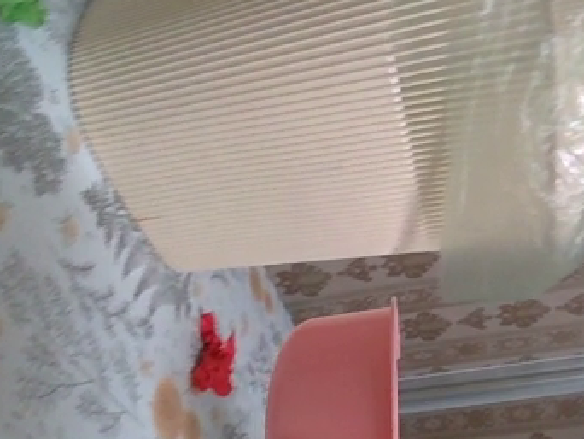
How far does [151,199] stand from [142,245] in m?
0.04

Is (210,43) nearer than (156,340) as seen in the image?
Yes

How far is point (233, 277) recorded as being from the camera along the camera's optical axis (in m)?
0.66

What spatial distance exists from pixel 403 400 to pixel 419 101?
0.71m

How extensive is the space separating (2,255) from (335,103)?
19.4cm

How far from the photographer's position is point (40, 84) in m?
0.40

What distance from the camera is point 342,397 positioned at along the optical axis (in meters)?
0.16

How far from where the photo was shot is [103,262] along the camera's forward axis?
0.43 meters

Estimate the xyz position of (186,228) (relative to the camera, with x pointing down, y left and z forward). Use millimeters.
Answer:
(7, 72, 473)

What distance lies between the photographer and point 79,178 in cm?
42.0

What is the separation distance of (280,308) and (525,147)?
48.8cm

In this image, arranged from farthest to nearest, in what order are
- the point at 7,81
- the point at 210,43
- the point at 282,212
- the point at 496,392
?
the point at 496,392
the point at 282,212
the point at 210,43
the point at 7,81

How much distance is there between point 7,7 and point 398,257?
1.808 feet

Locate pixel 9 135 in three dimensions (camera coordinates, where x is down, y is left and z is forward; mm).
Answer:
(-42, 146, 362)

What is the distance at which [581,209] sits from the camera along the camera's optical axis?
39.2 cm

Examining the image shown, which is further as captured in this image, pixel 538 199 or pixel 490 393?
pixel 490 393

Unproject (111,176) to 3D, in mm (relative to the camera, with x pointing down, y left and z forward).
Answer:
(-27, 117, 449)

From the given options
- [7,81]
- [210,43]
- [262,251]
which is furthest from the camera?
[262,251]

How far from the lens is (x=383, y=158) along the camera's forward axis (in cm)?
40.3

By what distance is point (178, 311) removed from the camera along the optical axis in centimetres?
51.9

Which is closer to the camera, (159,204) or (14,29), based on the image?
(14,29)

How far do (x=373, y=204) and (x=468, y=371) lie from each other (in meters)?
0.65

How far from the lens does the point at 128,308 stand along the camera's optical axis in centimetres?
44.6
